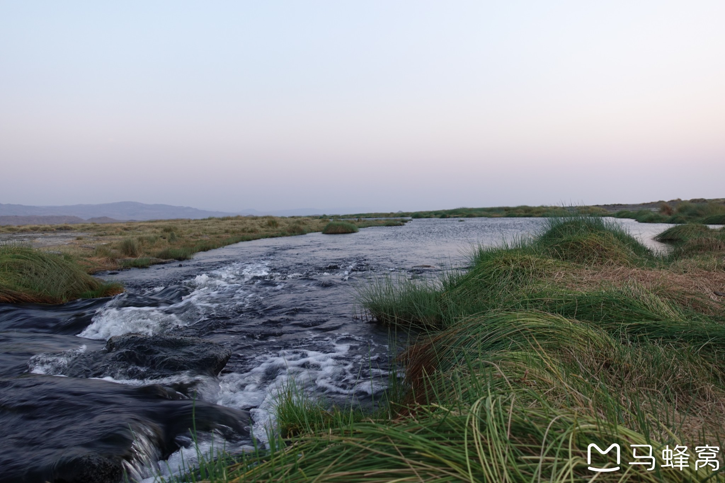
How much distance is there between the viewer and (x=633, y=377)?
276 centimetres

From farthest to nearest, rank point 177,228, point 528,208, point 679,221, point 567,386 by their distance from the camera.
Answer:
point 528,208 → point 177,228 → point 679,221 → point 567,386

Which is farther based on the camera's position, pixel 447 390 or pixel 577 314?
pixel 577 314

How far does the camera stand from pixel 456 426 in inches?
58.1

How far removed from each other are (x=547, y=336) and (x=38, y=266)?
1011 centimetres

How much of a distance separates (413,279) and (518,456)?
23.7ft

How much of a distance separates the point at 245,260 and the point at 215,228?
1689cm

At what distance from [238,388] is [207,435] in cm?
104

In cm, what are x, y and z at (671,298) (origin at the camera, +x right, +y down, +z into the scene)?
(356, 66, 471)

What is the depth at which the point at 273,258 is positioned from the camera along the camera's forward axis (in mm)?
15484

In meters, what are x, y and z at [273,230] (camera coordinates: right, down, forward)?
(-6.16, -0.76, 28.30)

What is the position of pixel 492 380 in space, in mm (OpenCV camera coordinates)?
(579, 623, 1825)

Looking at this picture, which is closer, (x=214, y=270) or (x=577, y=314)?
(x=577, y=314)

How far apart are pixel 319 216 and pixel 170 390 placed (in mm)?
55524

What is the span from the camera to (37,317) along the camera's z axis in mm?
7270

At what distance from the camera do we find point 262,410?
3.76 m

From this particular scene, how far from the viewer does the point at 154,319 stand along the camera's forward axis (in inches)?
295

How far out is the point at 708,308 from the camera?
4.40m

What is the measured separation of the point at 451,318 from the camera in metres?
4.92

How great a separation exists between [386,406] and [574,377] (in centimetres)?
135

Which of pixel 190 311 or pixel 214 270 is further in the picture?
pixel 214 270

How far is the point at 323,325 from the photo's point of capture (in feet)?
21.7

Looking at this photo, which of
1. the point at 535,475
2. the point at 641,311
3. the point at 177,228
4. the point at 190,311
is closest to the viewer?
the point at 535,475
